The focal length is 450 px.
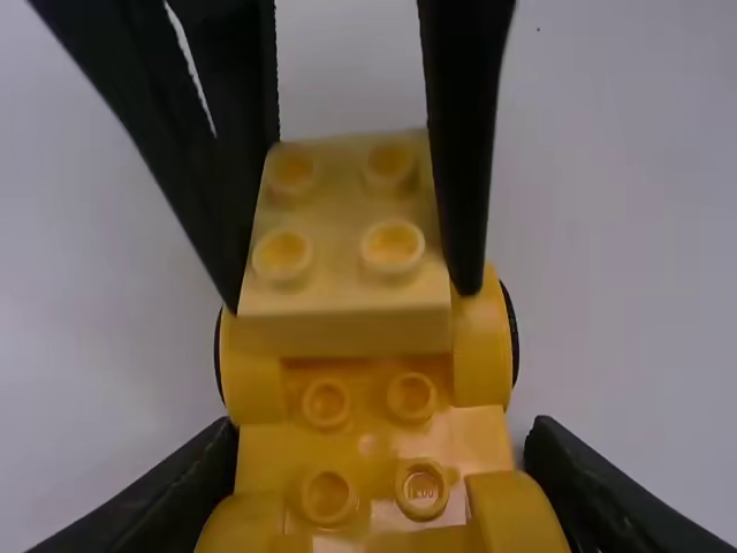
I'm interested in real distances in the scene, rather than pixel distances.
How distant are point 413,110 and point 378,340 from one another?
12.0 cm

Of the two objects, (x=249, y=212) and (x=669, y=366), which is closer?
(x=249, y=212)

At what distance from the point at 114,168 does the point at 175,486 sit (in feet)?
0.426

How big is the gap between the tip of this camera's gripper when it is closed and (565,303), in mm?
64

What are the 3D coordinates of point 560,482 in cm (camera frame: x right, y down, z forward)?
(3.2, 3.5, 7.8)

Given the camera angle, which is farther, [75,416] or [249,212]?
[75,416]

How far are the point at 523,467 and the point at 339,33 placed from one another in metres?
0.188

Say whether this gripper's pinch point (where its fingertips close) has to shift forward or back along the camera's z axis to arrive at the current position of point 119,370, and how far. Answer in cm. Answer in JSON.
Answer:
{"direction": "forward", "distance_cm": 2.0}

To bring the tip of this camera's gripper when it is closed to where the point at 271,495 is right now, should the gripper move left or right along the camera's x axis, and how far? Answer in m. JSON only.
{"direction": "left", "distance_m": 0.019}

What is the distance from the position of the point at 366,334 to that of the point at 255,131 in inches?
1.86

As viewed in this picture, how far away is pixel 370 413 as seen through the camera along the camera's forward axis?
0.083 m

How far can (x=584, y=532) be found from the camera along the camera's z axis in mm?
69

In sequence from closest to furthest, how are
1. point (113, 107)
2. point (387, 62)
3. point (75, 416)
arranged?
point (113, 107)
point (75, 416)
point (387, 62)

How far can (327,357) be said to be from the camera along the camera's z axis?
0.084 m

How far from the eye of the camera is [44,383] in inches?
4.46

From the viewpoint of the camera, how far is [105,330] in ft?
0.398

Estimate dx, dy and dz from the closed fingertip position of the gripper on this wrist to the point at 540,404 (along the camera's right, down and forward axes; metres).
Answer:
(0.038, -0.005, 0.012)

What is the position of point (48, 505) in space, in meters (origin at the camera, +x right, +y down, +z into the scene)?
(-0.072, 0.049, 0.098)

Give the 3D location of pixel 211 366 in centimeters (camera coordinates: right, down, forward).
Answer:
(-4.3, 2.2, 11.4)

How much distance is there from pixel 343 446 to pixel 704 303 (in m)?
0.105

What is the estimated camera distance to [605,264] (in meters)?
0.128

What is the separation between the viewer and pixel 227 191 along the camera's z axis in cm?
6.9

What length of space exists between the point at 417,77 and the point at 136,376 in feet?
0.480

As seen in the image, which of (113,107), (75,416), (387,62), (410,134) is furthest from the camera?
(387,62)

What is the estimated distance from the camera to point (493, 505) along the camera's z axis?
7.1 centimetres

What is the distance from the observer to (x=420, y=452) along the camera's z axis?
0.080m

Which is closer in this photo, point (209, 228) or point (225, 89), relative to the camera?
point (209, 228)
